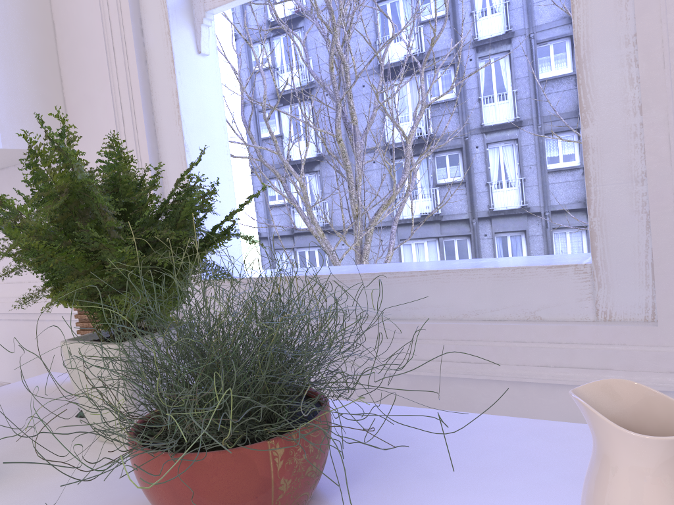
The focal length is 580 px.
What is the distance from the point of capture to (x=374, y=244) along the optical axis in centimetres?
512

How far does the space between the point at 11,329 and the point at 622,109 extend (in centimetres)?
211

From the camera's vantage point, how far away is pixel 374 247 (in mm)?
5126

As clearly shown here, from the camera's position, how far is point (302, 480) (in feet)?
2.06

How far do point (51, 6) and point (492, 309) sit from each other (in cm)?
161

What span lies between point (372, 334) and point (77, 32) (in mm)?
1277

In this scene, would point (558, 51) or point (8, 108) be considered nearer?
point (8, 108)

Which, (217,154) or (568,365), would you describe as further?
(217,154)

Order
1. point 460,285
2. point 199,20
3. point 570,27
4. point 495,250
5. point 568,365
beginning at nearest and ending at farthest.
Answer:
point 568,365, point 460,285, point 199,20, point 570,27, point 495,250

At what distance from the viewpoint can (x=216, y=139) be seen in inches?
67.7

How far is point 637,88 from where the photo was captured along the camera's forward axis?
1.01 metres

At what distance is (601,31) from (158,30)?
3.77 feet

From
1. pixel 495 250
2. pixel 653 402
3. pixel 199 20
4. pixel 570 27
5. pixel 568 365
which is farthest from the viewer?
pixel 495 250

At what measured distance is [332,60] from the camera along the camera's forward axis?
2.89 metres

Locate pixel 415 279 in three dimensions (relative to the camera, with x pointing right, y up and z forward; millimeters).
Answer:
(173, -60, 1283)

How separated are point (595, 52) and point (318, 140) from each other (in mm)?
4362

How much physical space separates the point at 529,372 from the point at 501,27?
3.82 m

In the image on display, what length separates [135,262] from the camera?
33.5 inches

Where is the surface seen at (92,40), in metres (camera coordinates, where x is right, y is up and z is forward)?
(-0.72, 0.62, 1.72)

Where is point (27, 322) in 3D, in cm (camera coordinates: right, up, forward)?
(-110, -25, 208)

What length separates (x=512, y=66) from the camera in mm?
4318

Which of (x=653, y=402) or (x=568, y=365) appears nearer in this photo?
(x=653, y=402)

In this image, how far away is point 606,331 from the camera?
1.05 meters
